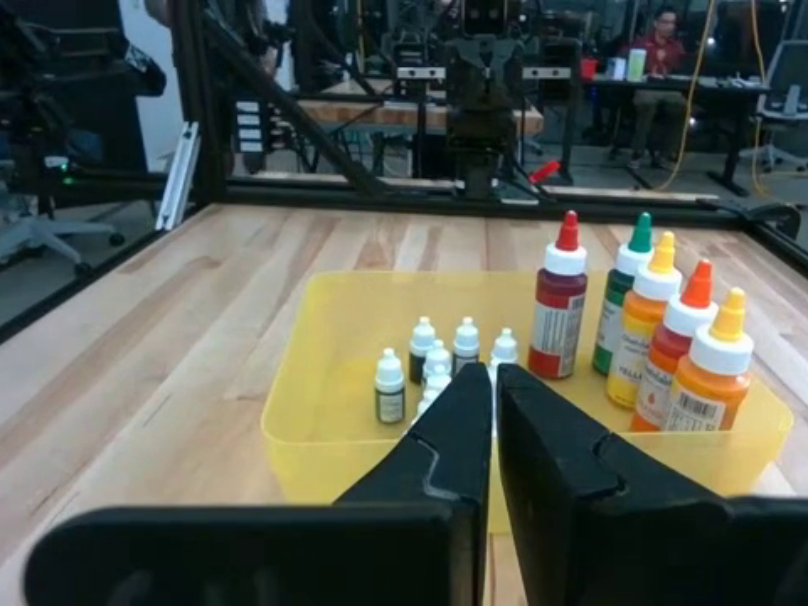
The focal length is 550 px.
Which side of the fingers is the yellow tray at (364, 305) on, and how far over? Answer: 7.2 centimeters left.
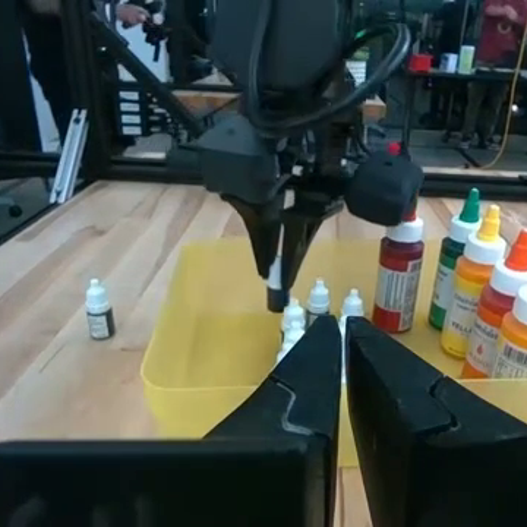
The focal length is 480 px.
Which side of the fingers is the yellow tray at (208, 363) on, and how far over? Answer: 8.2 centimeters left.
